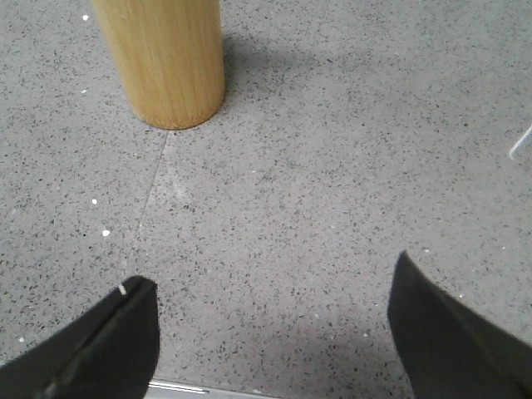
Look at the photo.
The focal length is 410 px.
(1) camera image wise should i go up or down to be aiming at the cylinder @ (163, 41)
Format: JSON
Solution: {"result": "up"}
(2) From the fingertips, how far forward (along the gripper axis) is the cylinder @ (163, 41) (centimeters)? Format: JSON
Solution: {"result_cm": 17.1}
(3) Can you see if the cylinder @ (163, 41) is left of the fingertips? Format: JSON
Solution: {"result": true}
